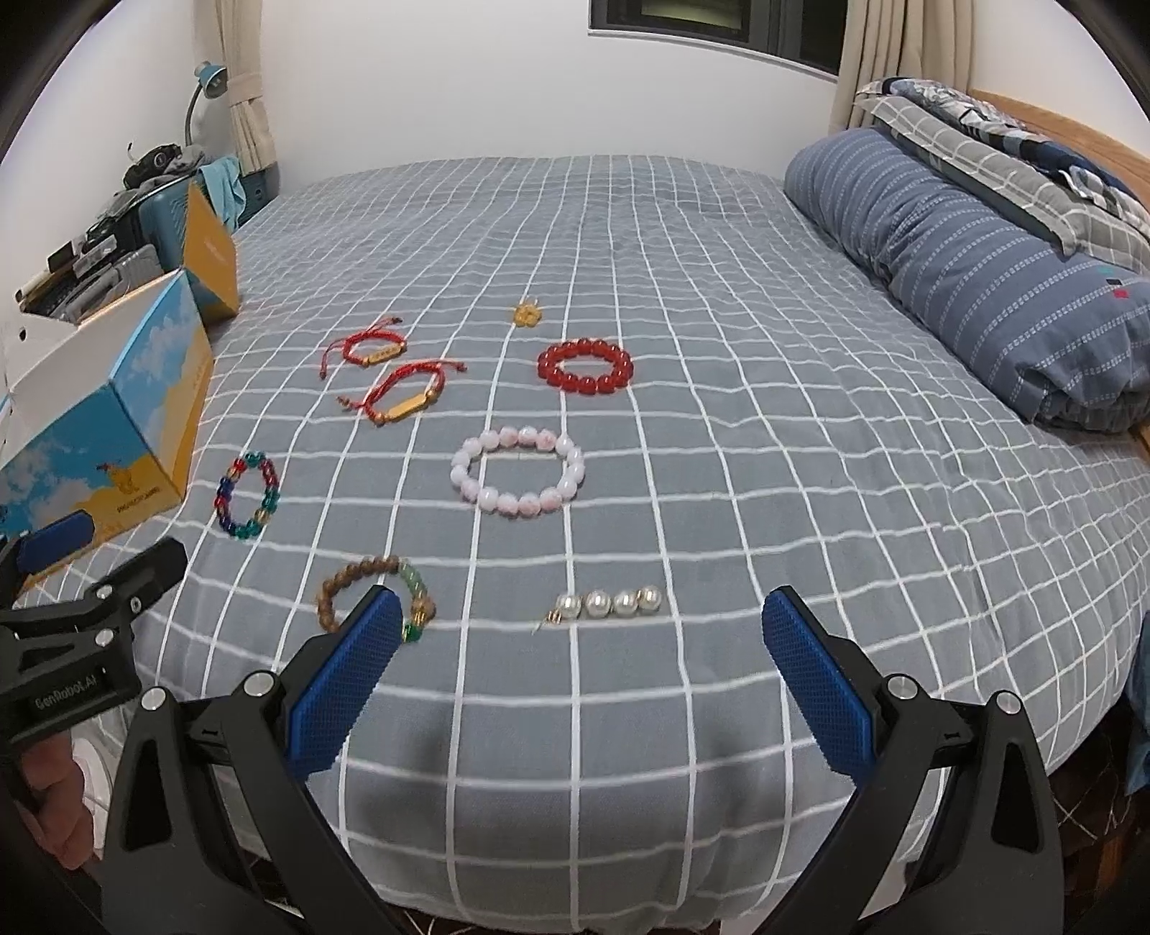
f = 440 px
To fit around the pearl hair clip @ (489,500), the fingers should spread 78 mm.
